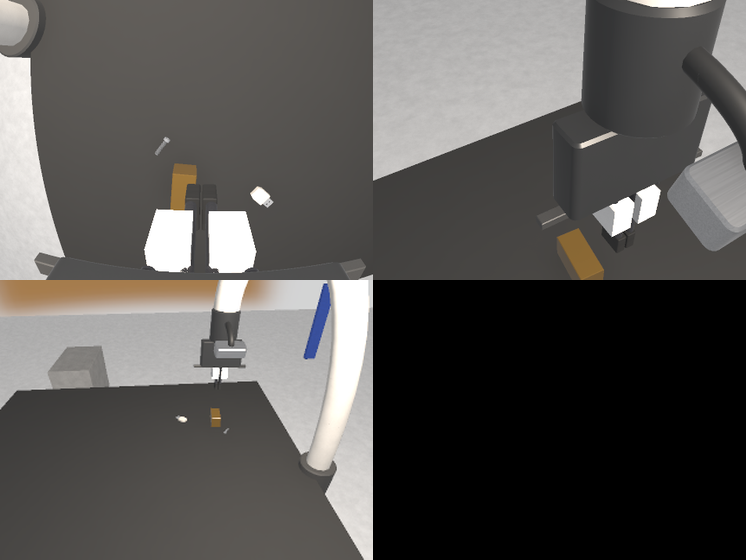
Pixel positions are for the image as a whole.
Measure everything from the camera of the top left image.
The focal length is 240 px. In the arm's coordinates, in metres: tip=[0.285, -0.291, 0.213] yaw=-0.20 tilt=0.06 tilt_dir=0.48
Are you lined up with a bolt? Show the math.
Bolt: pixel (162, 146)
Spot straight below the gripper: (196, 130)
Error right in the picture ≈ -0.042 m
Error up in the picture ≈ -0.019 m
Picture right, in the arm's axes = (cos(yaw), sin(yaw)) = (cos(-0.20), sin(-0.20)) = (0.980, -0.199)
Picture up, in the arm's axes = (-sin(yaw), cos(yaw)) = (0.199, 0.980)
Move = error right · picture right + error up · picture up = -0.042 · (0.980, -0.199) + (-0.019) · (0.199, 0.980) = (-0.045, -0.010) m
Goal = tip + move = (0.285, -0.291) + (-0.045, -0.010) = (0.240, -0.301) m
Distance to move = √((-0.045)² + (-0.010)²) = 0.046 m
Lined up (within 0.02 m)? 0.046 ≥ 0.02, so no
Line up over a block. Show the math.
Block: pixel (180, 184)
Spot straight below the gripper: (196, 130)
Error right in the picture ≈ -0.018 m
Error up in the picture ≈ -0.058 m
Picture right, in the arm's axes = (cos(yaw), sin(yaw)) = (cos(-0.20), sin(-0.20)) = (0.980, -0.199)
Picture up, in the arm's axes = (-sin(yaw), cos(yaw)) = (0.199, 0.980)
Move = error right · picture right + error up · picture up = -0.018 · (0.980, -0.199) + (-0.058) · (0.199, 0.980) = (-0.029, -0.053) m
Goal = tip + move = (0.285, -0.291) + (-0.029, -0.053) = (0.256, -0.344) m
Distance to move = √((-0.029)² + (-0.053)²) = 0.060 m
Already lined up (within 0.02 m)? 0.060 ≥ 0.02, so no
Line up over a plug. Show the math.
Plug: pixel (261, 196)
Spot straight below the gripper: (196, 130)
Error right in the picture ≈ 0.091 m
Error up in the picture ≈ -0.091 m
Picture right, in the arm's axes = (cos(yaw), sin(yaw)) = (cos(-0.20), sin(-0.20)) = (0.980, -0.199)
Picture up, in the arm's axes = (-sin(yaw), cos(yaw)) = (0.199, 0.980)
Move = error right · picture right + error up · picture up = 0.091 · (0.980, -0.199) + (-0.091) · (0.199, 0.980) = (0.071, -0.107) m
Goal = tip + move = (0.285, -0.291) + (0.071, -0.107) = (0.356, -0.398) m
Distance to move = √(0.071² + (-0.107)²) = 0.128 m
Already lined up (within 0.02 m)? 0.128 ≥ 0.02, so no
